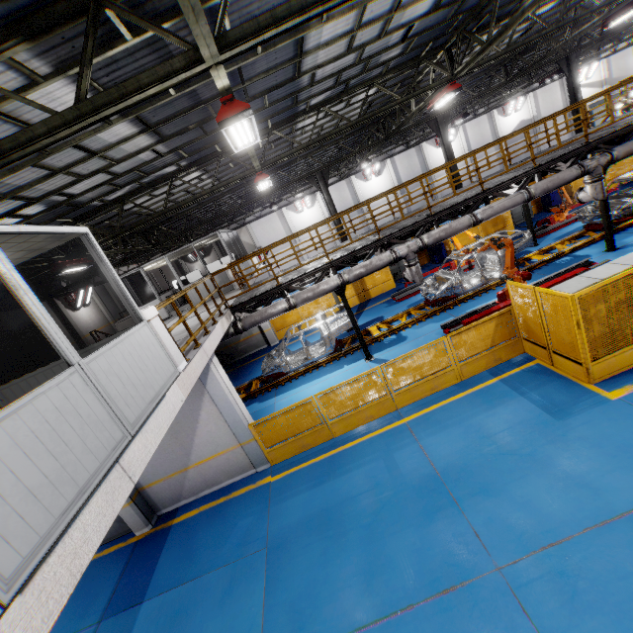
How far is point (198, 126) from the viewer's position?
8297mm

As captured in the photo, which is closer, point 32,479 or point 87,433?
point 32,479

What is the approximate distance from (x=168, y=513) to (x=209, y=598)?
11.8 ft

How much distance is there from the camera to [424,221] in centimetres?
1129

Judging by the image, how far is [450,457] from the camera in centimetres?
693

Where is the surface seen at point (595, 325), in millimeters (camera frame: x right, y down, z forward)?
(5966, 201, 6758)

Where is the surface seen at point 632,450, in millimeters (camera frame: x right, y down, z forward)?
(5511, 2337, 5520)

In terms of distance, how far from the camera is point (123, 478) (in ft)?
12.4

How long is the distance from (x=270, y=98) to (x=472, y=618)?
38.5 feet

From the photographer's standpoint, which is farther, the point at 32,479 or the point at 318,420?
the point at 318,420

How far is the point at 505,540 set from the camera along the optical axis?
510cm

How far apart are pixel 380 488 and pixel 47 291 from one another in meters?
23.1

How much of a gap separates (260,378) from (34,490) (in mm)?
12129

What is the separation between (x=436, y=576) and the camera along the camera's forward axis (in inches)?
199

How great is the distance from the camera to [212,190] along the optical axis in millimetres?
11281

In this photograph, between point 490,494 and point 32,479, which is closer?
point 32,479

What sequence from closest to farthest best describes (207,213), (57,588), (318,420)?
(57,588)
(318,420)
(207,213)

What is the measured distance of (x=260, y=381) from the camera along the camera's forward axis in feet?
48.9

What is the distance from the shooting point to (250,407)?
13.1 meters

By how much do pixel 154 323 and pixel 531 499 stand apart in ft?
24.6

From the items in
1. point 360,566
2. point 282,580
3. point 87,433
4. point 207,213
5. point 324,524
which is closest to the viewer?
point 87,433

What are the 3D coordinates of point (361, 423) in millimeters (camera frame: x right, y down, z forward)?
(1299, 3097, 9133)

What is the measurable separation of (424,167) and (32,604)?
3840 cm
